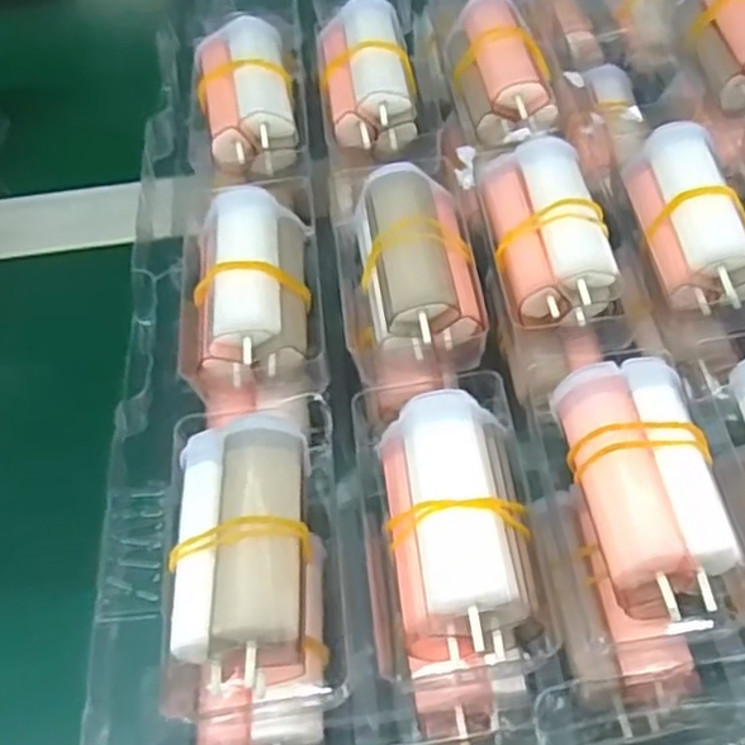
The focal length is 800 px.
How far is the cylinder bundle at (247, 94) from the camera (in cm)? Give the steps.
Edge pixels: (239, 14), (259, 174)
Real span ≈ 6.4 cm
Apparent span = √((259 − 239)² + (174 − 14)²) = 161 px
Depth = focal length × real span / apparent span = 800 × 6.4 / 161 = 31.8 cm
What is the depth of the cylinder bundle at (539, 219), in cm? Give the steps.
Edge pixels: (529, 138), (580, 324)
Real span ≈ 6.6 cm
Apparent span = √((580 − 529)² + (324 − 138)²) = 193 px
Depth = focal length × real span / apparent span = 800 × 6.6 / 193 = 27.4 cm
